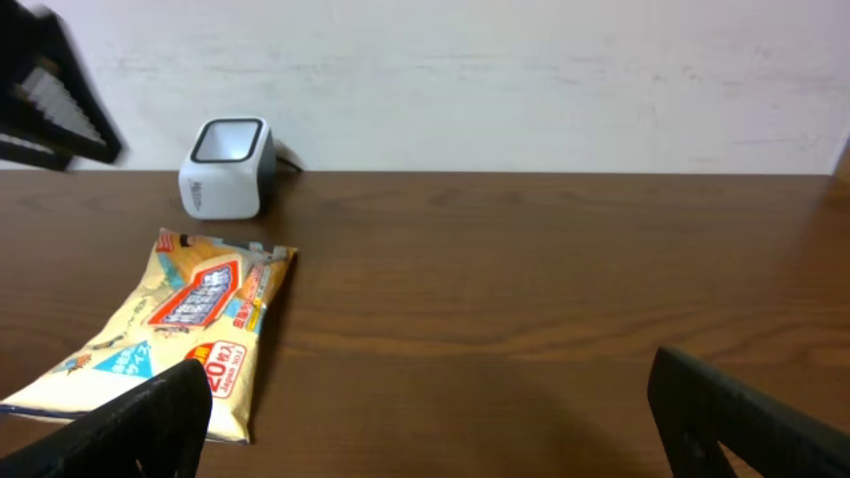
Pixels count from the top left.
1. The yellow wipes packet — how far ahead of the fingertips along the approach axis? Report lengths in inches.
7
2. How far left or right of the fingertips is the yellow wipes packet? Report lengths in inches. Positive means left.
6
